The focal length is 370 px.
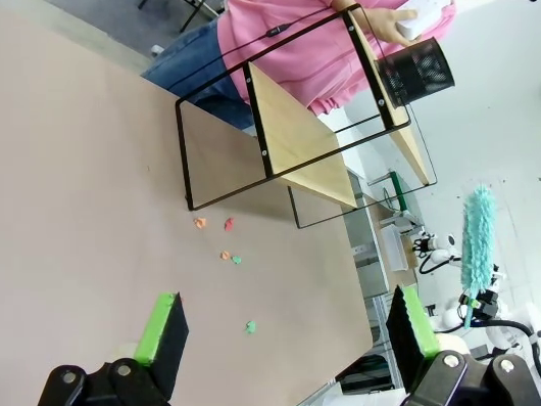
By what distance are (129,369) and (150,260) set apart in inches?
14.91

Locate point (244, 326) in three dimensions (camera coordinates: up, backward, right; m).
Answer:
(-0.203, -0.581, -0.044)

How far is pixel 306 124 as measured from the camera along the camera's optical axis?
72.4 centimetres

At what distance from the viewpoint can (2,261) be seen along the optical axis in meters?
0.276

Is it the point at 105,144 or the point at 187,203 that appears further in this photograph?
the point at 187,203

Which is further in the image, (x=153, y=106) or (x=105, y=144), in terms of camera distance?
(x=153, y=106)

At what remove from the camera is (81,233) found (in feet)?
1.220

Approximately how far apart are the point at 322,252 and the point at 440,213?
9.208ft

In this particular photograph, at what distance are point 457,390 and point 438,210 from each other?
3.664 m

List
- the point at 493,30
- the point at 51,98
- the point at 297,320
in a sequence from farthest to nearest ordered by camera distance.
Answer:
the point at 493,30, the point at 297,320, the point at 51,98

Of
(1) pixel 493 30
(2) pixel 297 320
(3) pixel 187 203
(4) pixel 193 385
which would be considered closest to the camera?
(4) pixel 193 385

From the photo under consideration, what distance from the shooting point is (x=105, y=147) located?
445 millimetres

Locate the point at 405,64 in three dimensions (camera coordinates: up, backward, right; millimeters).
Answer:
(195, -472, 189)

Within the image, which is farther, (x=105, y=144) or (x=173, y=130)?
(x=173, y=130)

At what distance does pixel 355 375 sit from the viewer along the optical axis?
7.019ft

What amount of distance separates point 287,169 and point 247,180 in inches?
9.30

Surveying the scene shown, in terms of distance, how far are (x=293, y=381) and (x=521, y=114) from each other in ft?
12.499

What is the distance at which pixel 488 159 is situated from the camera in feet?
10.586

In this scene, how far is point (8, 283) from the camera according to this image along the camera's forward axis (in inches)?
10.81

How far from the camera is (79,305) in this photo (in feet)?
1.105

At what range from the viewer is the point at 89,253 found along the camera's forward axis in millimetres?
372

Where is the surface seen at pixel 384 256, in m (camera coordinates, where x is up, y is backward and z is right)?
(-0.316, -2.110, 0.678)

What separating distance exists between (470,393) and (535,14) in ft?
11.123
